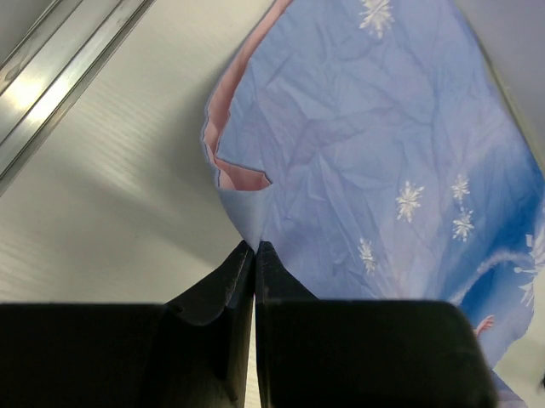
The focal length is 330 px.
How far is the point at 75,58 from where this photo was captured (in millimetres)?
186

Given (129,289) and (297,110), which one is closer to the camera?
(129,289)

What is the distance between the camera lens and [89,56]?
0.189 meters

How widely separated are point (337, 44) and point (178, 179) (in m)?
0.168

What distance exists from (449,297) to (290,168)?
289mm

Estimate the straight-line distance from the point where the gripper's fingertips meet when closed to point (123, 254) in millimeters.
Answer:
106

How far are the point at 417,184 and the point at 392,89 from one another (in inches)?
3.94

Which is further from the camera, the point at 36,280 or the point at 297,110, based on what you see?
the point at 297,110

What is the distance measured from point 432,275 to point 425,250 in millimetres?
38

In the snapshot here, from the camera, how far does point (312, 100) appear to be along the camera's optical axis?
0.263 meters

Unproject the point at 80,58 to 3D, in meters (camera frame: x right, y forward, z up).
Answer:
(-0.107, 0.187, 0.086)

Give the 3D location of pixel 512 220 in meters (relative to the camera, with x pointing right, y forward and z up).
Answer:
(0.336, 0.454, -0.015)

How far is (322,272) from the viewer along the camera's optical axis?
0.293 metres

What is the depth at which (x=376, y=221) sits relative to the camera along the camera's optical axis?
1.046ft

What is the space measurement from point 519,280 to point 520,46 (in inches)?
13.11

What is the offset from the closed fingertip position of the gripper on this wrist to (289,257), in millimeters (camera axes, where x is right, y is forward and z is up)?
(23, 122, -23)

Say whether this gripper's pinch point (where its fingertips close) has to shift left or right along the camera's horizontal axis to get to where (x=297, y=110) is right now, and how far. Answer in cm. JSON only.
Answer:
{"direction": "right", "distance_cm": 2.8}

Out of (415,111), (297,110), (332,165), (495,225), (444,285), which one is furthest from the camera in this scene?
(495,225)

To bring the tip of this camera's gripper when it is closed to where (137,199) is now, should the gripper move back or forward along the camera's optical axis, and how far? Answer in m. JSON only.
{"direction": "forward", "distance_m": 0.061}

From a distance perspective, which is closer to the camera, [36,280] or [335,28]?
[36,280]

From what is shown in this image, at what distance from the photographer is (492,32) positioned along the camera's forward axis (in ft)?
1.235

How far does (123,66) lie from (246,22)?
0.090 meters

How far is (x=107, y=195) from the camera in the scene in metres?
0.203

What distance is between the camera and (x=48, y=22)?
0.178m

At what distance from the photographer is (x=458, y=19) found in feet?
1.101

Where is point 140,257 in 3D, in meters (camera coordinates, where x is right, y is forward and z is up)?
(-0.083, 0.216, -0.031)

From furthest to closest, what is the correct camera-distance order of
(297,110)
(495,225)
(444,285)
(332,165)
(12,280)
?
(495,225) → (444,285) → (332,165) → (297,110) → (12,280)
